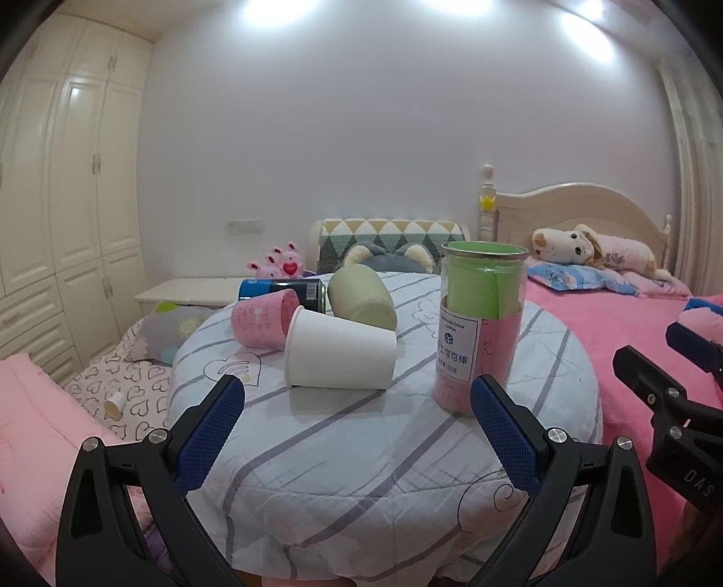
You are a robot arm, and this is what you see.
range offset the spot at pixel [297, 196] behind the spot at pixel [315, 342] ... 114 cm.
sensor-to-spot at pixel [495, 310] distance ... 17 cm.
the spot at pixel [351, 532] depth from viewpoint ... 12 cm.
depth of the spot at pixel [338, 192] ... 132 cm.
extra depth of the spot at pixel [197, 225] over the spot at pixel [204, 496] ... 133 cm.
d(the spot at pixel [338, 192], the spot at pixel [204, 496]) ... 136 cm.
